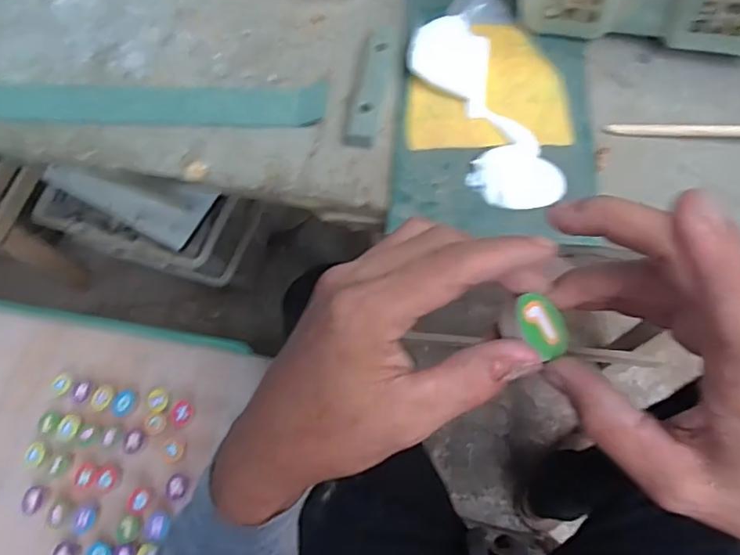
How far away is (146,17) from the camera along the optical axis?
45.8cm

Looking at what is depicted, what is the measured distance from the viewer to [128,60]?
445 millimetres

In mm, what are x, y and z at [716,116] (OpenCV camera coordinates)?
(271, -127, 406)

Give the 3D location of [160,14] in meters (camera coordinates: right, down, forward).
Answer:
(-0.183, -0.231, 0.459)

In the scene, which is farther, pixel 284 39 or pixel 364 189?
pixel 284 39

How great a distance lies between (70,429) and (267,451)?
682 mm

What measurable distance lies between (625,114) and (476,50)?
0.404ft

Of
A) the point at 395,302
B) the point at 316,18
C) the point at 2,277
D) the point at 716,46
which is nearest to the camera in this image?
the point at 395,302

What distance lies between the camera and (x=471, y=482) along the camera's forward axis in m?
1.045

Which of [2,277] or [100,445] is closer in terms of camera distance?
[100,445]

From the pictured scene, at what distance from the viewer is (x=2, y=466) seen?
2.718 ft

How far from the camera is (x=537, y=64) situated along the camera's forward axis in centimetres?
42.1

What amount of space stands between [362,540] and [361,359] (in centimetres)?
32.7

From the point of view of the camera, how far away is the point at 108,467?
0.769 metres

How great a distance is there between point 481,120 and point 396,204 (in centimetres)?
9.4

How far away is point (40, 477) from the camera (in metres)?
0.769

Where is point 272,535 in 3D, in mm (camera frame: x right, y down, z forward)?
(-44, 116, 263)

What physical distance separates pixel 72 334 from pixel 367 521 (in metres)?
0.644

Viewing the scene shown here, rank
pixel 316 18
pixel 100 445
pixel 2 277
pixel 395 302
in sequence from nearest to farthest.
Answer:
pixel 395 302 < pixel 316 18 < pixel 100 445 < pixel 2 277

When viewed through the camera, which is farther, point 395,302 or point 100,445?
point 100,445

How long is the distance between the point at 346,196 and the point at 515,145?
0.425ft

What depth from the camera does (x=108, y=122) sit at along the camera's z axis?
425 mm

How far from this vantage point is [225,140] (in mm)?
413
